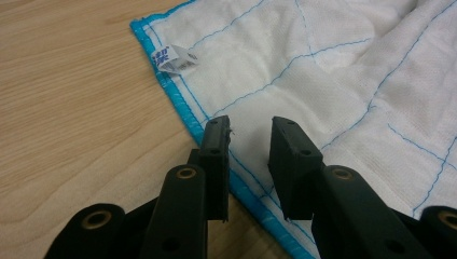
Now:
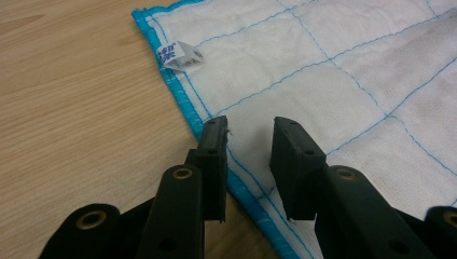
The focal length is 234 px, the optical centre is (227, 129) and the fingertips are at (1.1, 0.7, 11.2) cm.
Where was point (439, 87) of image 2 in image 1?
[409, 71]
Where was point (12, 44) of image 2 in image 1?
[4, 22]
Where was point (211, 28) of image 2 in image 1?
[202, 25]
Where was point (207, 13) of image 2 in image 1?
[198, 12]
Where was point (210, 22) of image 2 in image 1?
[201, 19]
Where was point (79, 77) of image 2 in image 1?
[67, 50]
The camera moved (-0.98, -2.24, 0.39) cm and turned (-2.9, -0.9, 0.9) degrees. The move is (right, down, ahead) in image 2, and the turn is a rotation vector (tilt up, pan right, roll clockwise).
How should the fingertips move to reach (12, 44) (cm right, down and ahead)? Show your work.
Same point in image 1: (4, 22)
Lens distortion: small
Corrected for the turn = (4, 22) rotated by (2.9, 0.9, -0.9) degrees = (4, 13)
Shift in y = 13 - 44 = -31 px
Pixels from centre = 13 - 129 = -116 px
Depth = (focal length × move down - pixels from centre × move ahead) / shift = (234 × (-2.24) - (-116) × 0.39) / (-31) = (-524.16 - (-45.24)) / (-31) = -478.92 / (-31) = 15.4 cm
Right of the camera ≈ -14.3 cm
Down from the camera ≈ -5.6 cm
From the fingertips = (right, down, depth) - fingertips = (-14.3, -5.6, 15.4) - (1.1, 0.7, 11.2) = (-15.4, -6.3, 4.2) cm
Is that point where the fingertips would close? no
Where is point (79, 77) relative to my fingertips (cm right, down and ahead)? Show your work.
Same point in image 1: (67, 50)
Lens distortion: small
Corrected for the turn = (67, 50) rotated by (2.9, 0.9, -0.9) degrees = (68, 40)
Shift in y = 40 - 77 = -37 px
Pixels from centre = 40 - 129 = -89 px
Depth = (focal length × move down - pixels from centre × move ahead) / shift = (234 × (-2.24) - (-89) × 0.39) / (-37) = (-524.16 - (-34.71)) / (-37) = -489.45 / (-37) = 13.2 cm
Right of the camera = (x - centre x) × depth / focal length = (79 - 227) × 13.2 / 234 = -8.3 cm
Down from the camera = (y - centre y) × depth / focal length = (77 - 129) × 13.2 / 234 = -2.9 cm
From the fingertips = (right, down, depth) - fingertips = (-8.3, -2.9, 13.2) - (1.1, 0.7, 11.2) = (-9.4, -3.6, 2.0) cm
Is that point where the fingertips would close? no
